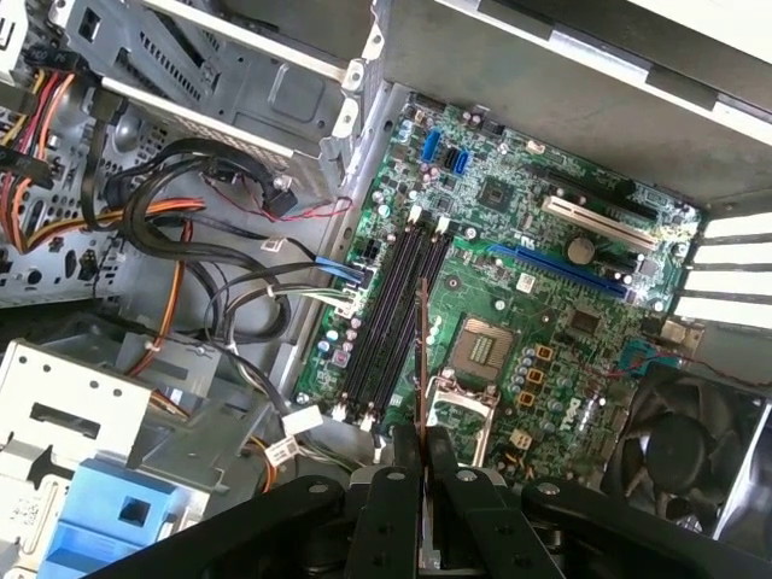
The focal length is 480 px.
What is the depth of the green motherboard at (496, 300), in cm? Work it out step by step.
True size ≈ 23.4 cm
Endpoints: (352, 245), (644, 357)
Size in pixels = √((644 - 352)² + (357 - 245)²) = 313 px
Depth = focal length · true size / size in pixels = 480 · 23.4 / 313 = 35.9 cm
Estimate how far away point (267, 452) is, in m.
0.317
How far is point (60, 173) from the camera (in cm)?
24.5
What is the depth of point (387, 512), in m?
0.094
